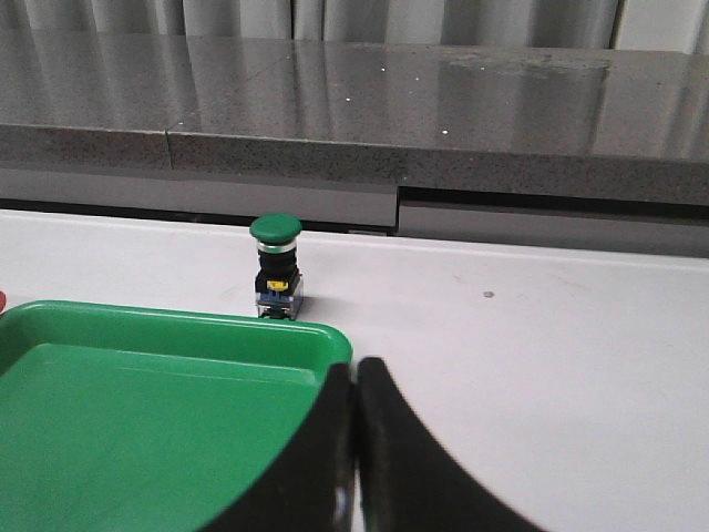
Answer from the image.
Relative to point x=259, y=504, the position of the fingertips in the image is higher.
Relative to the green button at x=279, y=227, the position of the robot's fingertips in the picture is lower.
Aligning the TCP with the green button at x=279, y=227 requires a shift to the left.
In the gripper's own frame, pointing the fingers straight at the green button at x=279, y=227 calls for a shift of 57 mm left and 52 mm down.
